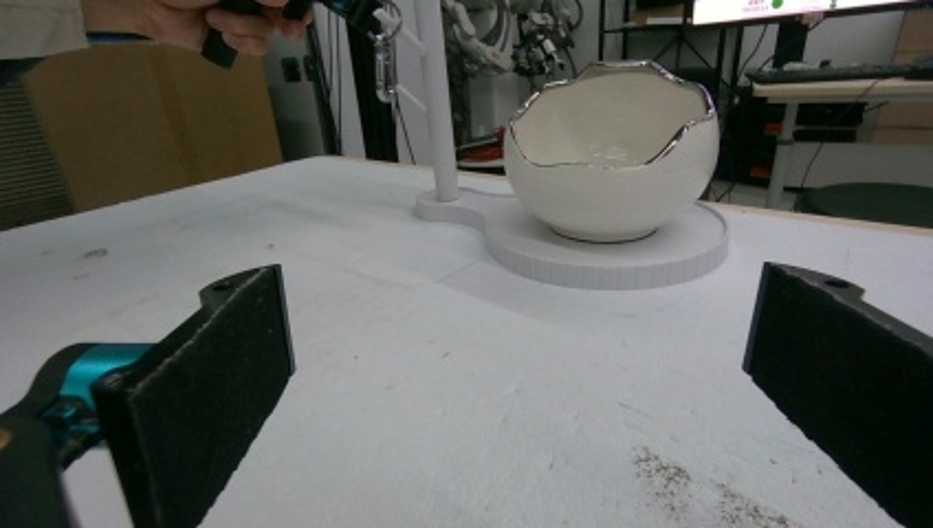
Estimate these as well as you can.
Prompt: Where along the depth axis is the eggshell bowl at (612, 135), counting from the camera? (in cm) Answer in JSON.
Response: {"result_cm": 34.8}

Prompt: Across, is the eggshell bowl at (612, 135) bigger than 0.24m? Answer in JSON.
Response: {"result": false}

